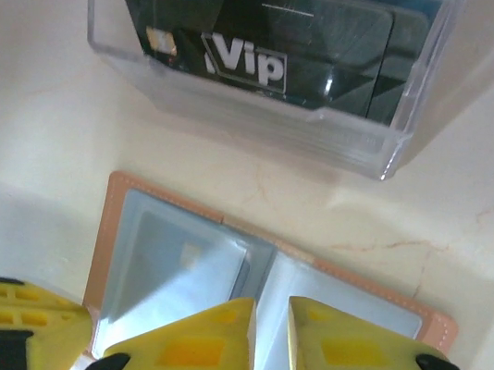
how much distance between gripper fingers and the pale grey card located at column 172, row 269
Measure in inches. Approximately 3 inches.
